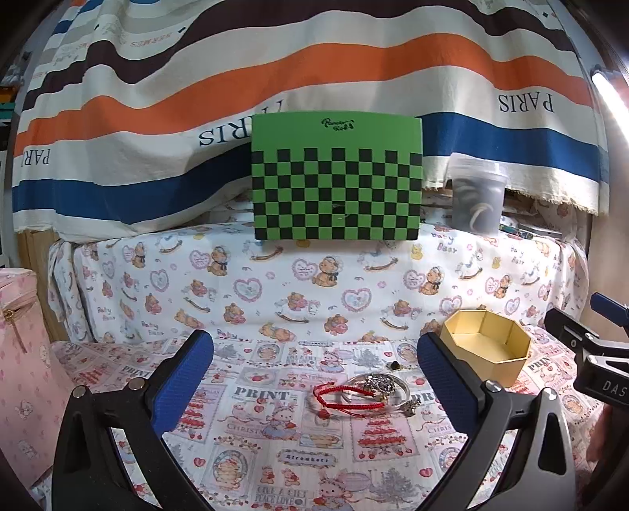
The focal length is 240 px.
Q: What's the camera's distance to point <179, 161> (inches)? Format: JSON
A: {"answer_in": 9.6}
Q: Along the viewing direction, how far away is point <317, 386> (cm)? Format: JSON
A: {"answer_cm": 21.9}
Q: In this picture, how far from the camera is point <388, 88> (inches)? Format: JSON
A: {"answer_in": 11.5}
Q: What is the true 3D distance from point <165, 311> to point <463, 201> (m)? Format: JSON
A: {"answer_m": 0.447}
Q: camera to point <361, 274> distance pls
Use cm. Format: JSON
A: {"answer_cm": 27.5}
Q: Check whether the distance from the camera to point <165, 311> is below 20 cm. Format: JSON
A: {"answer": false}
